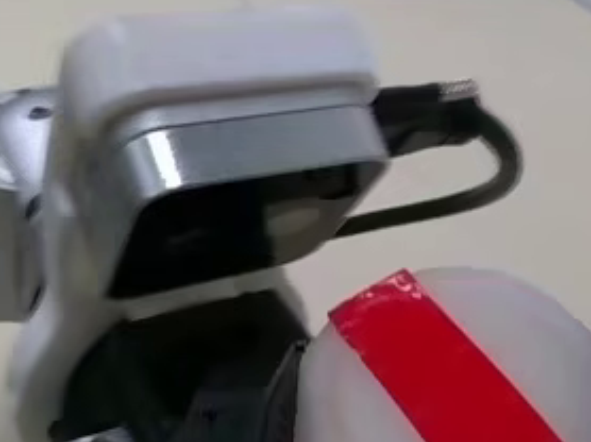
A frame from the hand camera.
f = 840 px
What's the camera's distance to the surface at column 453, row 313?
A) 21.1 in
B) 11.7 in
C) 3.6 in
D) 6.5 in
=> C
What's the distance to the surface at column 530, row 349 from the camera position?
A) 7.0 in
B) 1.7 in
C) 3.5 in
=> C
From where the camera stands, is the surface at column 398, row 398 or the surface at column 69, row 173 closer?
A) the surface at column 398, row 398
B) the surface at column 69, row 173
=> A
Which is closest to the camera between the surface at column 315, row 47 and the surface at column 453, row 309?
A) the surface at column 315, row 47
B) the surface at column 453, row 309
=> B
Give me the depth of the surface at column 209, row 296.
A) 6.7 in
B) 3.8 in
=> A
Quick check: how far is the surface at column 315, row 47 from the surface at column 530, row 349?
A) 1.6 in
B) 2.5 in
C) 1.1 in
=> B
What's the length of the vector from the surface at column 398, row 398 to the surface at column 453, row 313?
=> 0.5 in
